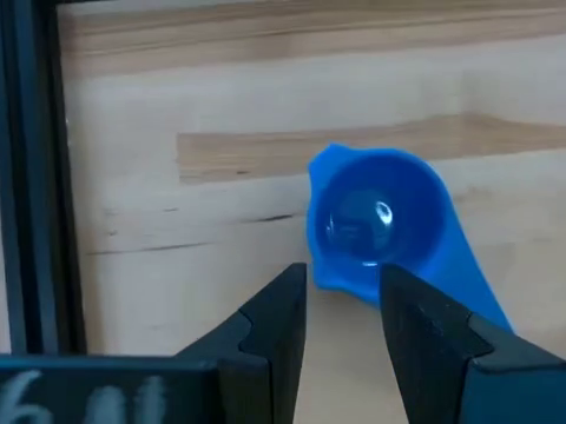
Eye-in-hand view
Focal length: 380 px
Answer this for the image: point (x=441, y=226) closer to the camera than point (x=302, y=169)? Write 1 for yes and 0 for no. 1
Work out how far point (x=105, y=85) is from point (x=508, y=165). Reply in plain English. It's about 20.0 cm.
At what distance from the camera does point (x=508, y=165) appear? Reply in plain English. Looks like 18.1 cm.
